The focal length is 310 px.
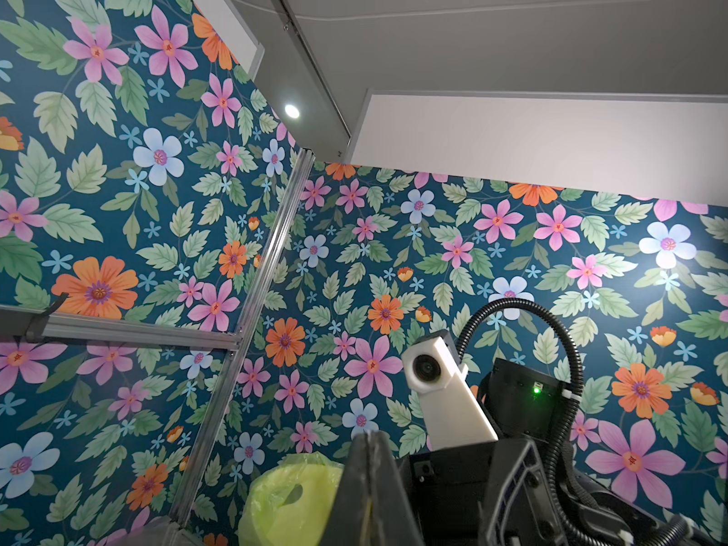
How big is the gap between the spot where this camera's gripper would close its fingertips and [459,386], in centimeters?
14.0

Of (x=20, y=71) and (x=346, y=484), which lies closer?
(x=346, y=484)

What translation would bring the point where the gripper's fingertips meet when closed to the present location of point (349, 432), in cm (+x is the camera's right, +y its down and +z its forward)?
(-3.6, 29.0, 60.1)

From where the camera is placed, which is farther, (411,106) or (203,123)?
(411,106)

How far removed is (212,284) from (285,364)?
10.00 inches

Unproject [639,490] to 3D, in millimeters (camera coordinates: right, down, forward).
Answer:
(485, 357, 517)

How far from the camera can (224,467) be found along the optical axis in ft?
2.507

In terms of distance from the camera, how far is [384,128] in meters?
0.994

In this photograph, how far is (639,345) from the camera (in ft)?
1.856

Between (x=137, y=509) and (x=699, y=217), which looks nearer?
(x=699, y=217)

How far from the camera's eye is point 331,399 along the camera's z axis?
72.8 centimetres

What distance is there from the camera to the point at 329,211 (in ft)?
2.845

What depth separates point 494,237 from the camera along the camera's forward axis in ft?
2.313

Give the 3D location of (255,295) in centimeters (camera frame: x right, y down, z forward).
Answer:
(-29.2, 5.6, 83.3)

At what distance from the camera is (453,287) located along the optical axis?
0.704m

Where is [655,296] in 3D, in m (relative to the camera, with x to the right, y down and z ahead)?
(0.571, 0.044, 0.577)

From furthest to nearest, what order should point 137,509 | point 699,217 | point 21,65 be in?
point 137,509
point 699,217
point 21,65

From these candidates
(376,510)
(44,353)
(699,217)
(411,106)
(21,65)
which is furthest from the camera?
(411,106)

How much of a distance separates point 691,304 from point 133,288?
104.0cm

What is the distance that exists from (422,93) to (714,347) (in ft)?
3.053

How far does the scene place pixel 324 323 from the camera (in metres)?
0.783

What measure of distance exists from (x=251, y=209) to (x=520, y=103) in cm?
79.6

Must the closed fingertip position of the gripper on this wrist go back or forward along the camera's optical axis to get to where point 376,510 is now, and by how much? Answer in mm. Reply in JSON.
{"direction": "back", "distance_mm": 32}

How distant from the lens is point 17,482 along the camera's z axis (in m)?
0.485

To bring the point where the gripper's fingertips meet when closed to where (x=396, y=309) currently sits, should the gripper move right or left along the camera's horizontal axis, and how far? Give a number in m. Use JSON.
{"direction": "right", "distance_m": 0.076}

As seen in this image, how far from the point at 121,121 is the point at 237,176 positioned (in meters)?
0.241

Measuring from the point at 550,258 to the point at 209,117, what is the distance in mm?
769
